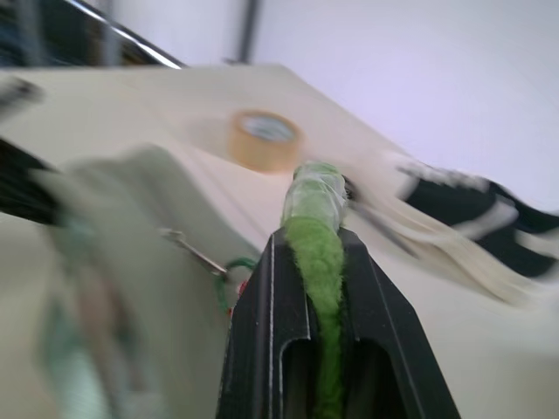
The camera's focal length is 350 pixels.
**Find the depth of the fuzzy keychain @ 310,197.**
The depth is 0.088m.

**Let me know the depth of the point at 362,264.**
Looks like 0.069m.

**What is the depth value of the point at 519,241?**
Depth: 0.378m.

**Say which is more distant from the camera: the point at 268,137 or the point at 337,299.**
The more distant is the point at 268,137.

**For the point at 363,250 and the point at 473,244, which is farther from the camera?**
The point at 473,244, by depth.

**The point at 293,284 is how far from the camera?**
0.063m.

**how far the point at 337,299 from the point at 363,250**
Around 0.015m.

